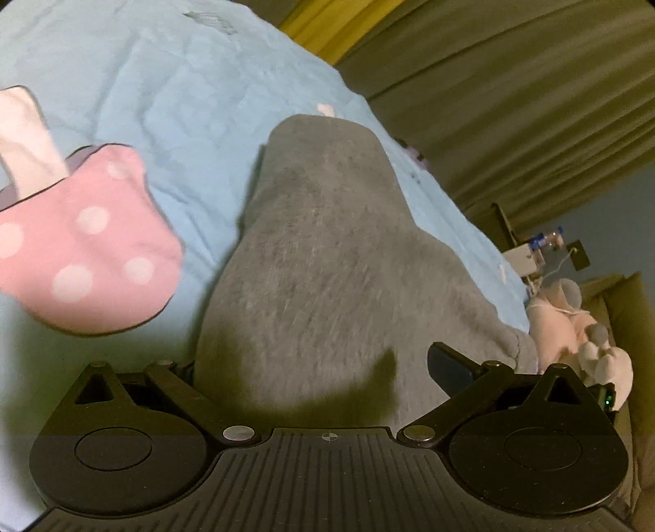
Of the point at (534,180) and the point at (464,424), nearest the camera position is the point at (464,424).
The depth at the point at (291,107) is 0.27 metres.
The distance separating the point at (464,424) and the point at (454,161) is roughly 1.37 metres.
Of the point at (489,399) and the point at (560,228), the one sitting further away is the point at (560,228).
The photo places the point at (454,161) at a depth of 1.22 metres.
